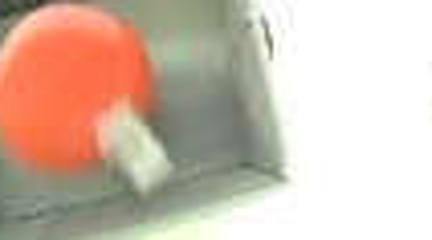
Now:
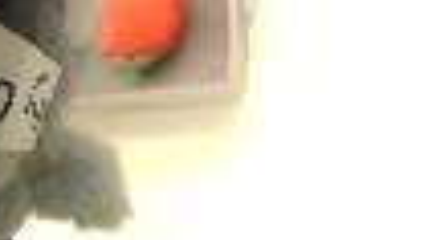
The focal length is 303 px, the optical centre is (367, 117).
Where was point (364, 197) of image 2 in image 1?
[393, 236]
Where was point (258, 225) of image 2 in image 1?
out of view
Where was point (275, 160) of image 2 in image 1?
[298, 223]
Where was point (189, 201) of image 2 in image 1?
out of view
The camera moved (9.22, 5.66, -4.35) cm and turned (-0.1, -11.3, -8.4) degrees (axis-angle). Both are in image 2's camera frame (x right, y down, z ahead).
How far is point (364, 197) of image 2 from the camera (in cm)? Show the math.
Same point in image 1: (393, 236)
Lens distortion: too large to triangulate
Depth: about 42.9 cm
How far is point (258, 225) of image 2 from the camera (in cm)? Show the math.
Same point in image 1: out of view, so can't triangulate
Depth: about 37.9 cm
